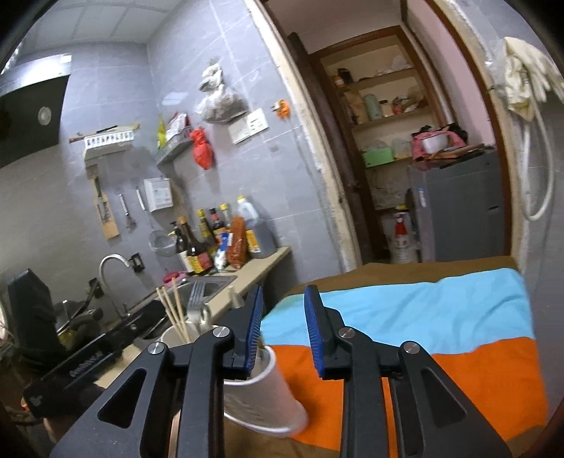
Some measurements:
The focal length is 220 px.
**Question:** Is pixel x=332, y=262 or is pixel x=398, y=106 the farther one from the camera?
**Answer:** pixel x=398, y=106

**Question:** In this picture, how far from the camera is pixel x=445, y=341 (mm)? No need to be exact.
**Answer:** 207

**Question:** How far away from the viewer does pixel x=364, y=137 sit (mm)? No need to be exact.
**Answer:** 1705

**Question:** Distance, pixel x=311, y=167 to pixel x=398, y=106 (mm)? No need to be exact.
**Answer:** 1447

